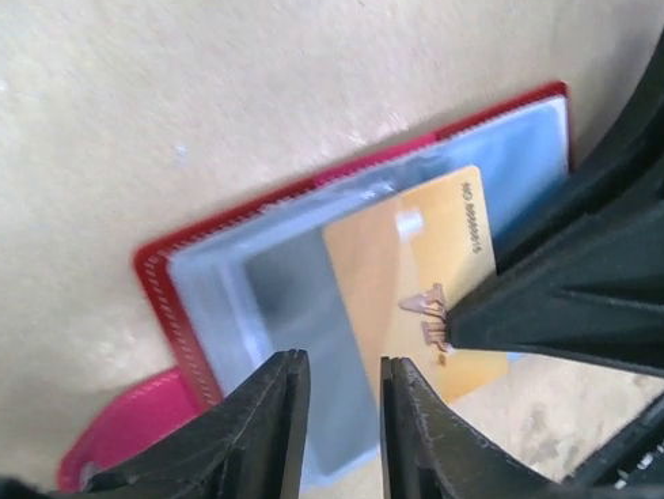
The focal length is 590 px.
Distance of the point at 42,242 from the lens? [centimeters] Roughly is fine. Roughly 16 cm.
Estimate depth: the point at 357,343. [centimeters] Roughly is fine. Roughly 19 cm.
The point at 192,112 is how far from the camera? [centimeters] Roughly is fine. Roughly 16 cm.
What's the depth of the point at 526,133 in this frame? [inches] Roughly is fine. Roughly 8 in.
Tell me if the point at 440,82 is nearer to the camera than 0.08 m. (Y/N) N.
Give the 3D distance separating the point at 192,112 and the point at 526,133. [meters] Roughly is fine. Roughly 0.11 m.
